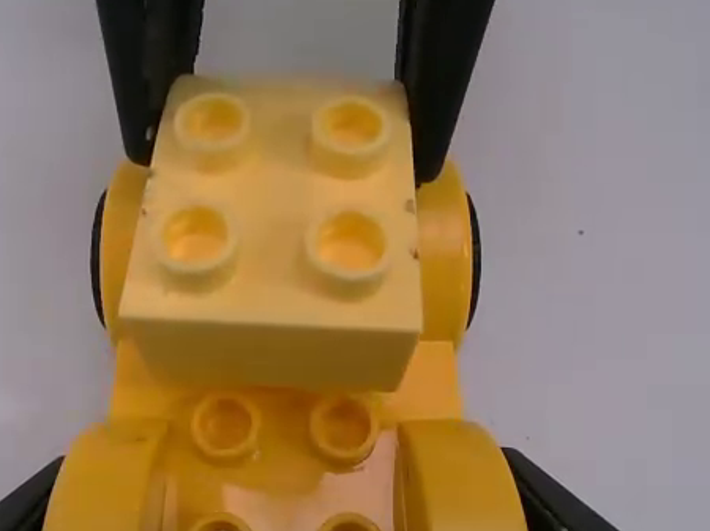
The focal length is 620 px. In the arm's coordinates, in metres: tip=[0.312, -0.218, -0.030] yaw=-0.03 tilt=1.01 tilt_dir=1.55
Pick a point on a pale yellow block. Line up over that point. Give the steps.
Pale yellow block: at (278, 227)
Going straight down, the gripper lands at: (285, 487)
Offset right in the image ≈ 0.000 m
Offset up in the image ≈ 0.019 m
Image right, in the arm's axes = (cos(yaw), sin(yaw)) = (cos(-0.03), sin(-0.03)) = (1.000, -0.030)
Image up, in the arm's axes = (-sin(yaw), cos(yaw)) = (0.030, 1.000)
Move = offset right × image right + offset up × image up = 0.000 × (1.000, -0.030) + 0.019 × (0.030, 1.000) = (0.001, 0.019) m
Goal = tip + move = (0.312, -0.218) + (0.001, 0.019) = (0.313, -0.199) m
Length of the move = √(0.001² + 0.019²) = 0.019 m
Already lined up (within 0.02 m)? 0.019 < 0.02, so yes
